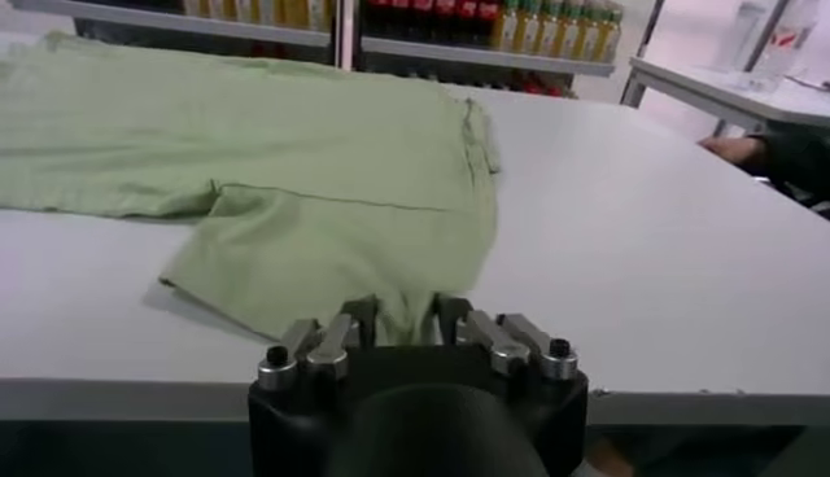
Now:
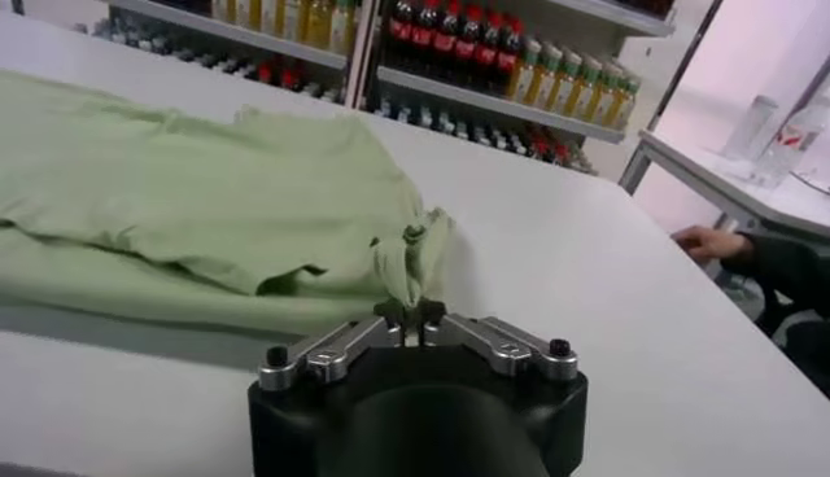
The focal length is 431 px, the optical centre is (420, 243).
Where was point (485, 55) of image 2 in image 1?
[467, 8]
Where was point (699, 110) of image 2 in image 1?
[684, 32]
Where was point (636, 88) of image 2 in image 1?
[619, 17]
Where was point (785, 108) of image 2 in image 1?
[768, 12]
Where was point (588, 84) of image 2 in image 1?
[572, 22]
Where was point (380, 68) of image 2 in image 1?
[364, 38]
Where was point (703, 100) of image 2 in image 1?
[687, 20]
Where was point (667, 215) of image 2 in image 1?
[661, 144]
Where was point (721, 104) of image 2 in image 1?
[701, 22]
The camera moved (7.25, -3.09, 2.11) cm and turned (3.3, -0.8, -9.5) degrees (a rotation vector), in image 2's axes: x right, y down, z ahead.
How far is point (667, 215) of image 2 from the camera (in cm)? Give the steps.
Same point in image 1: (661, 144)
Lens distortion: small
Corrected for the turn = (661, 144) rotated by (-3.3, 0.8, 9.5) degrees = (678, 210)
Parallax in x = 678 - 667 = 11 px
Pixels from centre = 678 - 420 = 258 px
Depth = (focal length * move right - pixels from centre * move ahead) / parallax = (431 * 7.25 - 258 * 2.11) / 11 = (3124.75 - 544.38) / 11 = 2580.37 / 11 = 234.6 cm
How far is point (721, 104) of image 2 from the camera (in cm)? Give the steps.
Same point in image 1: (701, 22)
Lens distortion: small
Corrected for the turn = (701, 22) rotated by (-3.3, 0.8, 9.5) degrees = (733, 99)
Parallax in x = 733 - 721 = 12 px
Pixels from centre = 733 - 420 = 313 px
Depth = (focal length * move right - pixels from centre * move ahead) / parallax = (431 * 7.25 - 313 * 2.11) / 12 = (3124.75 - 660.43) / 12 = 2464.32 / 12 = 205.4 cm
